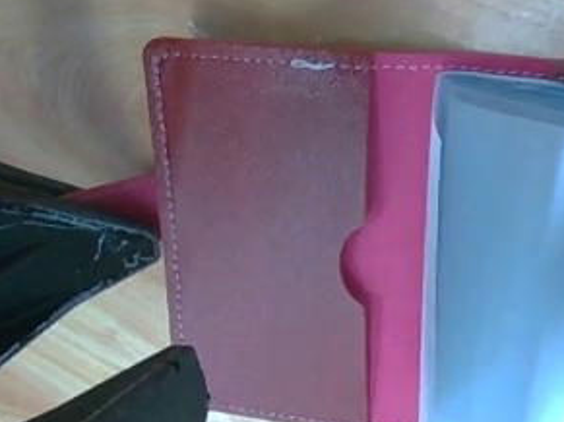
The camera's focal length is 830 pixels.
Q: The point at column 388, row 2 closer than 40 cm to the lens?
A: Yes
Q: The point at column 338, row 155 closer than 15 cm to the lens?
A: No
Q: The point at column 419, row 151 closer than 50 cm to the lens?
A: Yes
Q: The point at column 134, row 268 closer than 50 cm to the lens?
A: Yes
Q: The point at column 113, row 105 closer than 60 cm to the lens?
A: Yes
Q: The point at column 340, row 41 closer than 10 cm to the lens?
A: No
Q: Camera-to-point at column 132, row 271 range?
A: 25 cm
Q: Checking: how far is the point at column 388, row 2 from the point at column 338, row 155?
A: 4 cm
